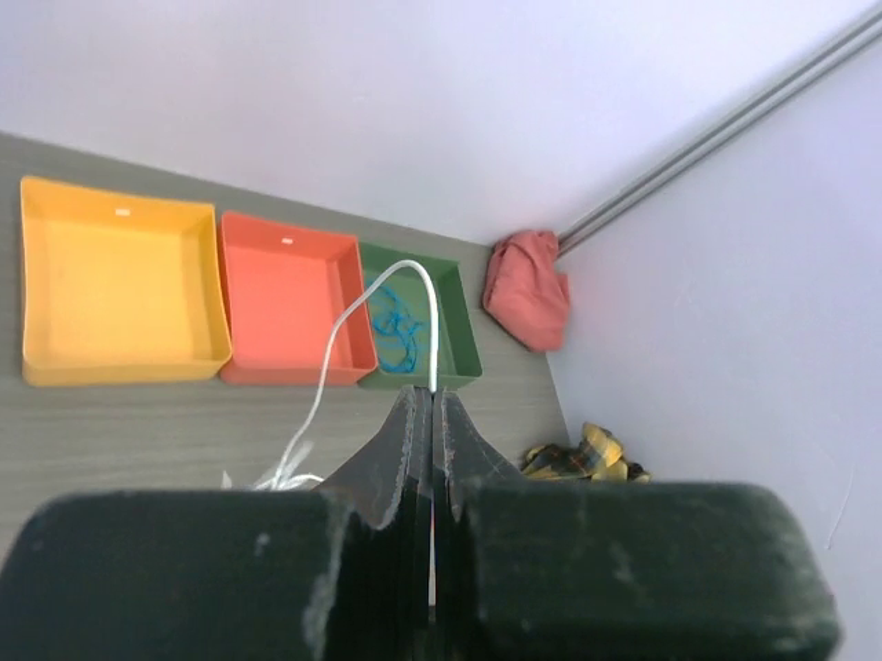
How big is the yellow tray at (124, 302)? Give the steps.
True size ~ 20.5 cm
Edges: (124, 194), (127, 381)
Apparent size = sqrt((127 - 124)**2 + (381 - 194)**2) = 187 px
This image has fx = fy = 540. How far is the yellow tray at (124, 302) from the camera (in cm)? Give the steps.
Depth = focal length * true size / apparent size = 540 * 20.5 / 187 = 59.2 cm
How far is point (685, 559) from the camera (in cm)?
3.1
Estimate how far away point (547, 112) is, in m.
0.735
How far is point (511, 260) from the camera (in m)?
0.971
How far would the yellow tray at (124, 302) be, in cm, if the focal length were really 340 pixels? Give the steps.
Depth = focal length * true size / apparent size = 340 * 20.5 / 187 = 37.3 cm
